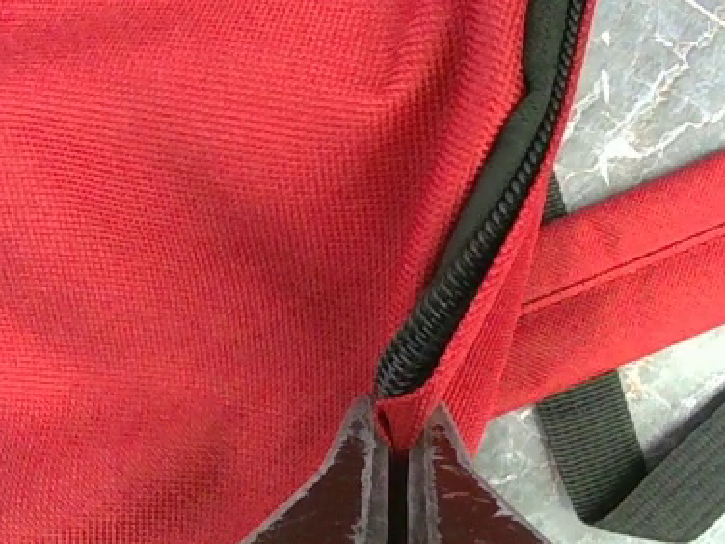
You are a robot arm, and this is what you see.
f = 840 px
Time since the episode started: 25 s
Question: How far is the black zip at [508, 170] from me, looking through this camera? Tell me briefly.
Answer: The black zip at [508, 170] sits about 12.2 centimetres away.

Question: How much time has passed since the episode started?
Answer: 25 seconds have passed since the episode started.

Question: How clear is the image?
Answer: Fairly clear, slightly soft

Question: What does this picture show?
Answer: It shows a close view of a red fabric bag with a zip, with a gripper's jaws at the end of the zip.

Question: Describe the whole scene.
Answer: A red fabric bag with a black zip fills most of the view, and the gripper's jaws are at the bottom edge, by the end of the zip. A red strap and black webbing stretch out to the right. Underneath is a grey surface with pale, marble-like veins.

